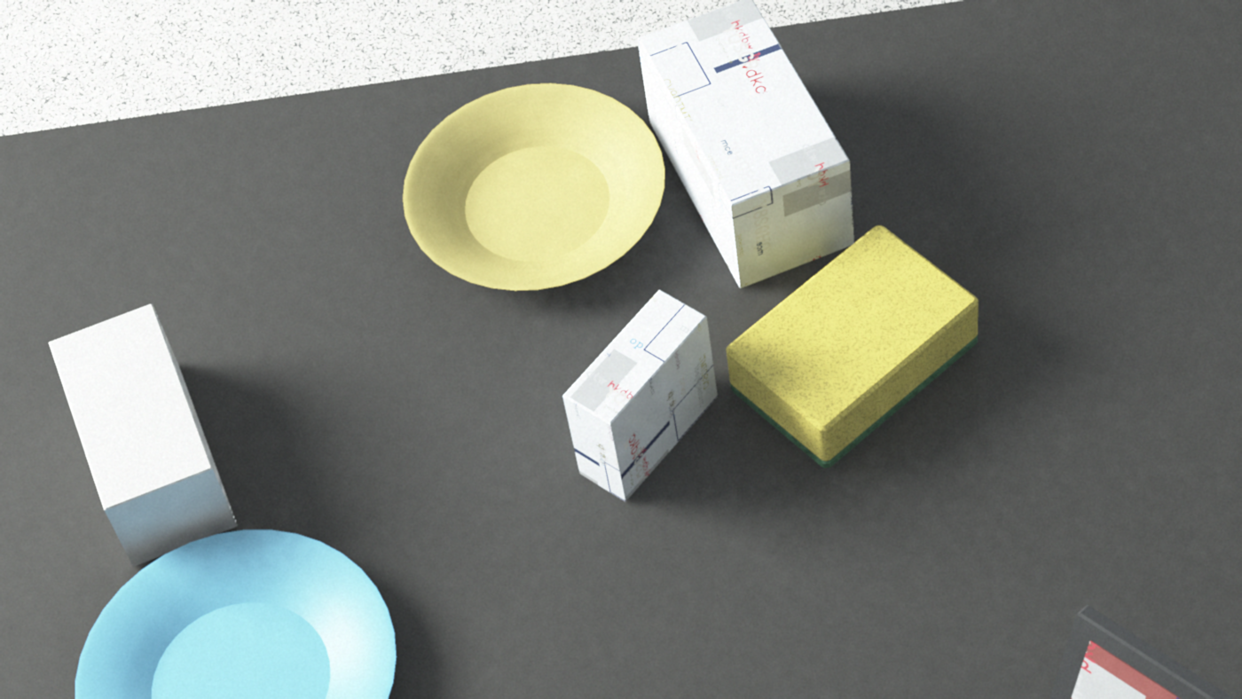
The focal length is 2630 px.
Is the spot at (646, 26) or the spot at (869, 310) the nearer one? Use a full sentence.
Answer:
In the depth comparison of the spot at (646, 26) and the spot at (869, 310), the closer one is the spot at (869, 310).
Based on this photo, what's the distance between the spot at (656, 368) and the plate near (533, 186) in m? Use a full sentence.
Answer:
Measured in 3D, the distance from the spot at (656, 368) to the plate near (533, 186) is 0.21 meters.
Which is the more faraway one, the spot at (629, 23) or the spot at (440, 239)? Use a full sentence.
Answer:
Measured from the camera, the farther of the spot at (629, 23) and the spot at (440, 239) is the spot at (629, 23).
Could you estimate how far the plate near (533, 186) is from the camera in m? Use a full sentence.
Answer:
Seen from the camera, the plate near (533, 186) lies at a depth of 1.48 meters.
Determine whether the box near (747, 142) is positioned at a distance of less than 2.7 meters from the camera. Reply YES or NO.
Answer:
YES
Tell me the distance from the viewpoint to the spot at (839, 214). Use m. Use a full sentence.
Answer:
The spot at (839, 214) is at a depth of 1.41 meters.
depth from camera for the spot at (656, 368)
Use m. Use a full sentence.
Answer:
Measured from the camera, the spot at (656, 368) is 1.31 meters away.
